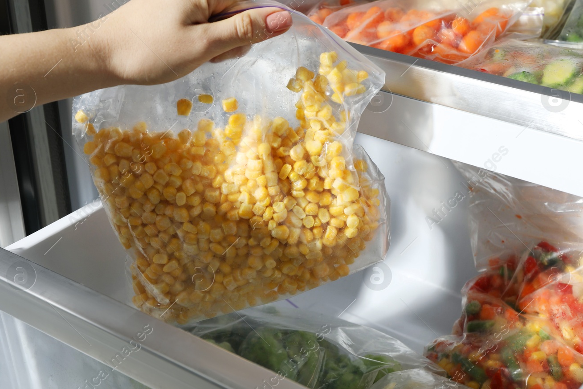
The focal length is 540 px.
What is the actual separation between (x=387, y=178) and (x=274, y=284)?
47cm

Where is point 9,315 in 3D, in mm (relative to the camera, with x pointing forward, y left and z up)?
(615, 323, -138)

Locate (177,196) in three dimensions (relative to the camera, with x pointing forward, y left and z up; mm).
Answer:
(604, 128, -2)

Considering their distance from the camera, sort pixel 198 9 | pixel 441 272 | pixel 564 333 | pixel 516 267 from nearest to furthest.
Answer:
1. pixel 198 9
2. pixel 564 333
3. pixel 516 267
4. pixel 441 272

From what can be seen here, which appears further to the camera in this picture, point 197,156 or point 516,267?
point 516,267

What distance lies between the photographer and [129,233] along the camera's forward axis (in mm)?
649

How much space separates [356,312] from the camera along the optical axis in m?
0.99

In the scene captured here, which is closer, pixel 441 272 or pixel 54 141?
pixel 54 141

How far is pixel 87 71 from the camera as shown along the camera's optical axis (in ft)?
1.82

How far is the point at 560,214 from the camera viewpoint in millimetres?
782

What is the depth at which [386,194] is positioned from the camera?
2.33 feet

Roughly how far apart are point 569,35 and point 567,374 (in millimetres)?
519

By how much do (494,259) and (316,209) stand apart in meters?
0.38

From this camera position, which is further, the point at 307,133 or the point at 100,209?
the point at 100,209

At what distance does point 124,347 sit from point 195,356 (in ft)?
0.24

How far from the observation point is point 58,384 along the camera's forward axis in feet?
2.11

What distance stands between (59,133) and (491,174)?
2.24ft

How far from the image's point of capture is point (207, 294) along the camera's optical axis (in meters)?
0.66

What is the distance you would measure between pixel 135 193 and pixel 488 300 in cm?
53

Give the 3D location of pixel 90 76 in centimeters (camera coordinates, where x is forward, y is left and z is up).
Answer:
(56, 21, 12)

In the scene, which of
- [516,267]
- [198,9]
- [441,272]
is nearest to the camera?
[198,9]

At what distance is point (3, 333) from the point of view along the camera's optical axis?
2.13ft

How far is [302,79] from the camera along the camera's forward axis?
2.02 feet
